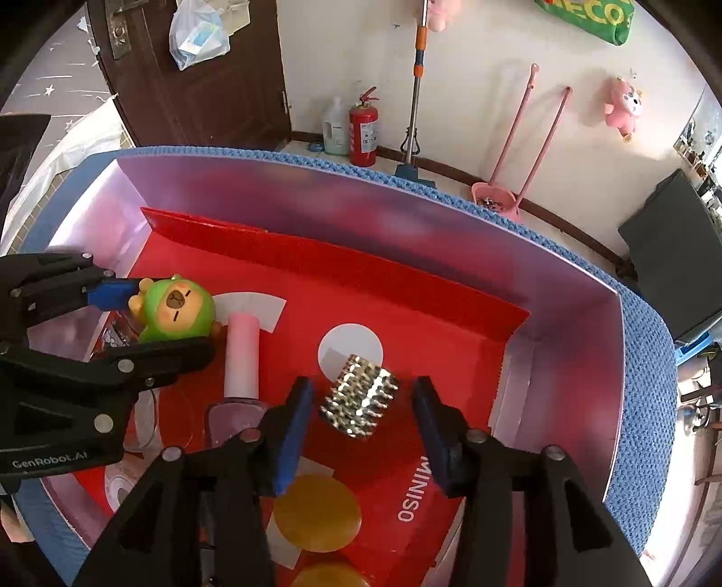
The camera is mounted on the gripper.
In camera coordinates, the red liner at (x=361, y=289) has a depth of 142mm.
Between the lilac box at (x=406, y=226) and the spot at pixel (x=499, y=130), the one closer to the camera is the lilac box at (x=406, y=226).
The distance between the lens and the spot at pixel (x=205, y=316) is 121mm.
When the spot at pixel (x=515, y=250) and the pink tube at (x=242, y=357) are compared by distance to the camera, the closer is the spot at pixel (x=515, y=250).
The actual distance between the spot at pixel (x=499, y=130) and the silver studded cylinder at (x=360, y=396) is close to 1208mm.
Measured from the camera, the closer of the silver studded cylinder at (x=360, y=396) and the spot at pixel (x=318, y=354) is the silver studded cylinder at (x=360, y=396).
